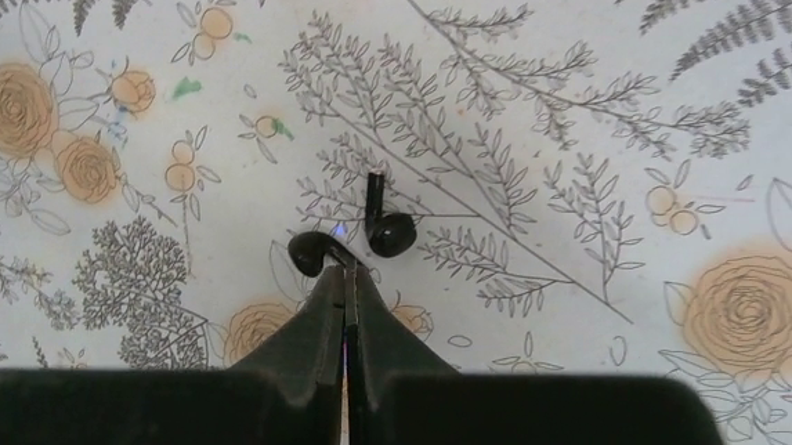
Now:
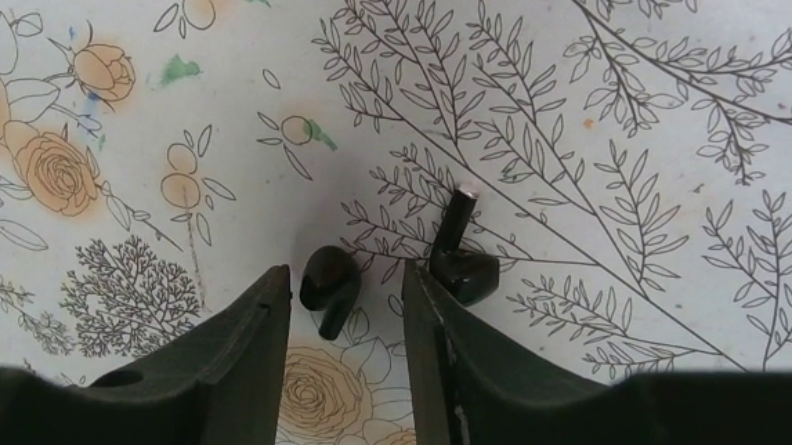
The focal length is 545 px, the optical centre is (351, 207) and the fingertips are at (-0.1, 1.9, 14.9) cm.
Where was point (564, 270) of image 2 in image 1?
[456, 221]
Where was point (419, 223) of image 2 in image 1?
[352, 191]
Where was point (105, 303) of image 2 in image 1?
[110, 277]
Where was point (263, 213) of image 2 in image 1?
[240, 191]
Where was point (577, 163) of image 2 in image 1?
[456, 140]
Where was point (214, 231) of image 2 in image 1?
[203, 208]
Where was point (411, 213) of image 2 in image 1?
[346, 184]
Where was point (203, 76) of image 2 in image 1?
[203, 91]
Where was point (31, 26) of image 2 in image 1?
[84, 61]
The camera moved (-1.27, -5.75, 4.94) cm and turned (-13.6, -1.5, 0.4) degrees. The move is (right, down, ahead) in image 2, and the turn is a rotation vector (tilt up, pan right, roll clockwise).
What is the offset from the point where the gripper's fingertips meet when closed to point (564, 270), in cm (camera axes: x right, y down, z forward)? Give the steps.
Same point in image 1: (456, 221)
Lens distortion: small
With the camera's turn undone = (456, 221) rotated by (13.6, 1.5, -0.4) degrees = (473, 89)
Disparity in y = 89 - 270 = -181 px
Pixels from centre = 89 - 207 = -118 px
Depth = (focal length × move down - pixels from centre × move ahead) / disparity = (545 × (-5.75) - (-118) × 4.94) / (-181) = (-3133.75 - (-582.92)) / (-181) = -2550.83 / (-181) = 14.1 cm
Right of the camera = (x - centre x) × depth / focal length = (564 - 351) × 14.1 / 545 = 5.5 cm
Down from the camera = (y - centre y) × depth / focal length = (270 - 207) × 14.1 / 545 = 1.6 cm
Offset = (right, down, depth) - fingertips = (5.5, 1.6, 14.1) - (-0.1, 1.9, 14.9) = (5.6, -0.3, -0.8) cm
Between the fingers? no
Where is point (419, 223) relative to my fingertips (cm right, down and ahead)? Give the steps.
Same point in image 1: (352, 191)
Lens distortion: small
With the camera's turn undone = (352, 191) rotated by (13.6, 1.5, -0.4) degrees = (366, 58)
Disparity in y = 58 - 223 = -165 px
Pixels from centre = 58 - 207 = -149 px
Depth = (focal length × move down - pixels from centre × move ahead) / disparity = (545 × (-5.75) - (-149) × 4.94) / (-165) = (-3133.75 - (-736.06)) / (-165) = -2397.69 / (-165) = 14.5 cm
Right of the camera = (x - centre x) × depth / focal length = (419 - 351) × 14.5 / 545 = 1.8 cm
Down from the camera = (y - centre y) × depth / focal length = (223 - 207) × 14.5 / 545 = 0.4 cm
Offset = (right, down, depth) - fingertips = (1.8, 0.4, 14.5) - (-0.1, 1.9, 14.9) = (1.9, -1.5, -0.4) cm
Between the fingers? maybe
